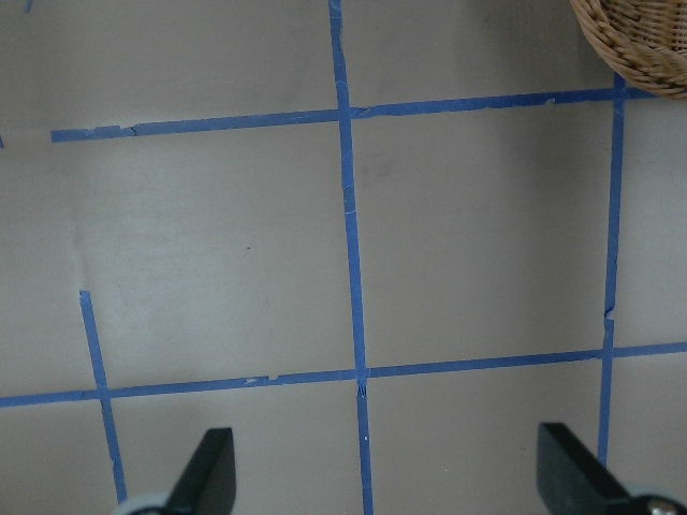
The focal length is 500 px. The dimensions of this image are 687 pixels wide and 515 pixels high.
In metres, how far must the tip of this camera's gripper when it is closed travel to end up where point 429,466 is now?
0.381

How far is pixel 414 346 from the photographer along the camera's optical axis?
473mm

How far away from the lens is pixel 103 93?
1.366 feet

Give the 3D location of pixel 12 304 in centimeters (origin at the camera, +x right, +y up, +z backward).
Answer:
(-30.4, -4.3, -45.4)

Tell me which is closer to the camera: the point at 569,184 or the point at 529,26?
the point at 529,26

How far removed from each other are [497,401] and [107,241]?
1.293 ft

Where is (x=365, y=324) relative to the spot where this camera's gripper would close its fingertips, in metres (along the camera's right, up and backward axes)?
(0.007, -0.005, -0.307)

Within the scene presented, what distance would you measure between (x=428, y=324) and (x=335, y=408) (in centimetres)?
12.2

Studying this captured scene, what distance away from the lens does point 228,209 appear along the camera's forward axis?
1.443 ft

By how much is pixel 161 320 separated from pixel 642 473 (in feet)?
1.660

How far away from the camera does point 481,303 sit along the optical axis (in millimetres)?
465

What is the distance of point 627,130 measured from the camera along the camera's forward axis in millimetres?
434

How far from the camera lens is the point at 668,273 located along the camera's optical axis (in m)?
0.464

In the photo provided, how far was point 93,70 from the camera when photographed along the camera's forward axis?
41.2 cm

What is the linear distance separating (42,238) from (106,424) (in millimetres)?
186

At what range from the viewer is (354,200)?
441mm

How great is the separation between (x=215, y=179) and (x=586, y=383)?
40.1 centimetres

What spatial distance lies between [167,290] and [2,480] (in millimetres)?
266

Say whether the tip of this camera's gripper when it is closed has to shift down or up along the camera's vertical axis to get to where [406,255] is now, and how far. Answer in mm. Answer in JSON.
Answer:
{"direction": "up", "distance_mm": 59}

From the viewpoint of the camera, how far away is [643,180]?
44.4 cm

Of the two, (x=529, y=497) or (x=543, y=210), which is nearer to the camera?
(x=543, y=210)

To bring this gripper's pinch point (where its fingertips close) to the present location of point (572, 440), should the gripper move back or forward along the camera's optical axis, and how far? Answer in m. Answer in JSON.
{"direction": "back", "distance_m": 0.030}

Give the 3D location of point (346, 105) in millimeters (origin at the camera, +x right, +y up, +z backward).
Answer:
(0, 129, -423)

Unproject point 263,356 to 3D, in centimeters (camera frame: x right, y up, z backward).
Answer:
(-7.8, -9.4, -47.1)

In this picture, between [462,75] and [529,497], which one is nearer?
[462,75]
